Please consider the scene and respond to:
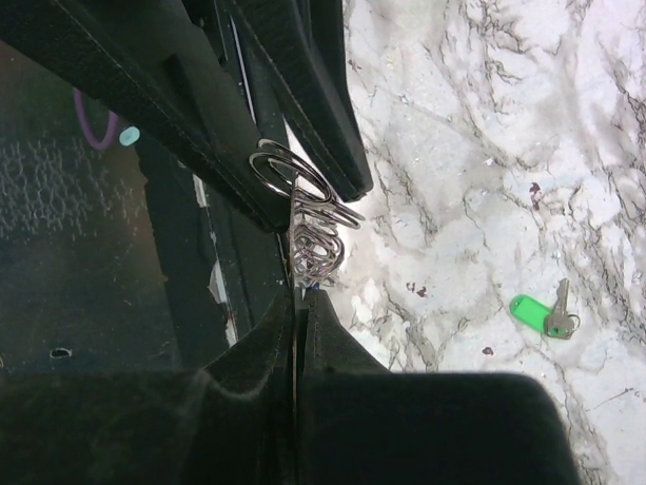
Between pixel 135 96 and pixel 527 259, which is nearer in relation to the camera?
pixel 135 96

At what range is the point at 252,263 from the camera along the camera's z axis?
40.6 centimetres

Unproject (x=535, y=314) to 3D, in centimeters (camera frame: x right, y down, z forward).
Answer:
(19.1, 6.5, 36.7)

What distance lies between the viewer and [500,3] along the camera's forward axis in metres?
0.37

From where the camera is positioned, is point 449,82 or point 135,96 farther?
point 449,82

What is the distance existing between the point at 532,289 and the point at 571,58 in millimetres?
206

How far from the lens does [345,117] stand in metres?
0.10

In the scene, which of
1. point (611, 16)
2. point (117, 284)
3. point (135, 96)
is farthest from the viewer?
point (117, 284)

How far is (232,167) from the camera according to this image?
9.8cm

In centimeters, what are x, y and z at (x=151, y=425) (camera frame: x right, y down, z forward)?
(-1.3, 1.4, 3.0)

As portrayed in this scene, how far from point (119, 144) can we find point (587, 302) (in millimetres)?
473

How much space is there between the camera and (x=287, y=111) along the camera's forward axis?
88mm

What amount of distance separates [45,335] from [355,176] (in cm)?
47.3

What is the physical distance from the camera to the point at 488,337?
1.226 feet

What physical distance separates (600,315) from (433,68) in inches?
10.48

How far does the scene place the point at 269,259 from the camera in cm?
40.4

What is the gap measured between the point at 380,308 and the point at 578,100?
254mm

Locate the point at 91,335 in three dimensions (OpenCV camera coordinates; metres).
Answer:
(-0.245, 0.099, 0.433)

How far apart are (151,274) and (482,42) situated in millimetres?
388

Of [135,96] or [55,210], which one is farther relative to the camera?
[55,210]

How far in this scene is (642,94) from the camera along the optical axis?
350mm

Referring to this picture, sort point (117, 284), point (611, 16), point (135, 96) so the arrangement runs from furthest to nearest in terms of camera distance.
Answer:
point (117, 284) > point (611, 16) > point (135, 96)

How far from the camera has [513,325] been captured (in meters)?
0.37
